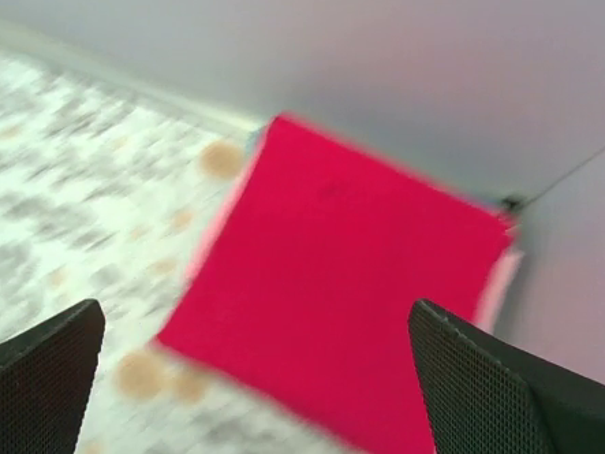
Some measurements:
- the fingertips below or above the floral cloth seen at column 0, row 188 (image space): Below.
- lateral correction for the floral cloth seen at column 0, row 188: Left.
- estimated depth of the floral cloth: 46.9 centimeters.
